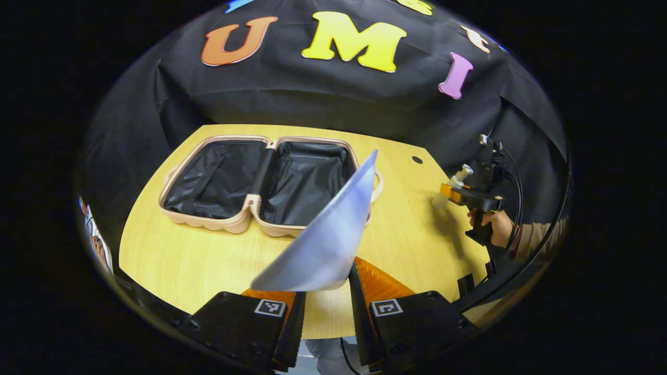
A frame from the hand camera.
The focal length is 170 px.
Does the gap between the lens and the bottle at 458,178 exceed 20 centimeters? Yes.
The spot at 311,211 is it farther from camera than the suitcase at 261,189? Yes.
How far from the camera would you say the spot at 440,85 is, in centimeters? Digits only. 45.6
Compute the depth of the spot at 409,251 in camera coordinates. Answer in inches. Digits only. 13.8
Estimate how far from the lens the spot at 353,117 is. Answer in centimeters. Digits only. 61.6
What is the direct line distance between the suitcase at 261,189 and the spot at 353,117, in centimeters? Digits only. 50.9
